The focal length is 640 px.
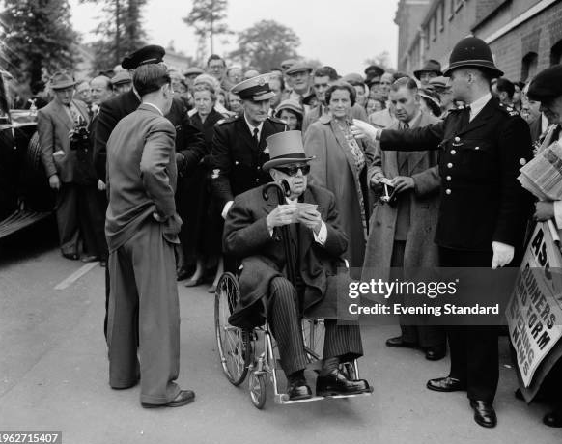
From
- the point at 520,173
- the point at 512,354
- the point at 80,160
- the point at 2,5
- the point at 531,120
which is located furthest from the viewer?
the point at 2,5

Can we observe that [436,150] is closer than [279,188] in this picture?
No

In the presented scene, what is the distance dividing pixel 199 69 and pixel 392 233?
6.80m

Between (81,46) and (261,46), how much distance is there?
144ft

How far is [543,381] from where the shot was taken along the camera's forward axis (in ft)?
13.2

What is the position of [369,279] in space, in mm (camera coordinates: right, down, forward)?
(756, 492, 5468)

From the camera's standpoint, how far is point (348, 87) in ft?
18.9

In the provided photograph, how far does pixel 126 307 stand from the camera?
4.36 m

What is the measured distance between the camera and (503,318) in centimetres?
439

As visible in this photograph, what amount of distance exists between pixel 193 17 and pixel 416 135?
39.2 ft

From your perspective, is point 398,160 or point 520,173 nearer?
point 520,173

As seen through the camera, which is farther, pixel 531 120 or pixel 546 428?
pixel 531 120

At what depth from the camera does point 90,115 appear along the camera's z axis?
29.4ft

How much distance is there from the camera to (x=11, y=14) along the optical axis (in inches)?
723

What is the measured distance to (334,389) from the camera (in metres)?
3.90

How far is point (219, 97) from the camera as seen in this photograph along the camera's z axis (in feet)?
29.8

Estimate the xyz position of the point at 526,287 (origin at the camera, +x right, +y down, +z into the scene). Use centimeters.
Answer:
(165, 44, 428)

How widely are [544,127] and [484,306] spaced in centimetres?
179

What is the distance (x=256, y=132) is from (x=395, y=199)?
4.50 feet

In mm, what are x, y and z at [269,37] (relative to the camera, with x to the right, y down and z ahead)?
(-1193, -19863, 68512)

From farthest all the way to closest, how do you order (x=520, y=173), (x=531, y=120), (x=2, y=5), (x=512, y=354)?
(x=2, y=5)
(x=531, y=120)
(x=512, y=354)
(x=520, y=173)

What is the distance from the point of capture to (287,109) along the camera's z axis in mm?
7281

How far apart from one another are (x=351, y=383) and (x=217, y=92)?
4.74 m
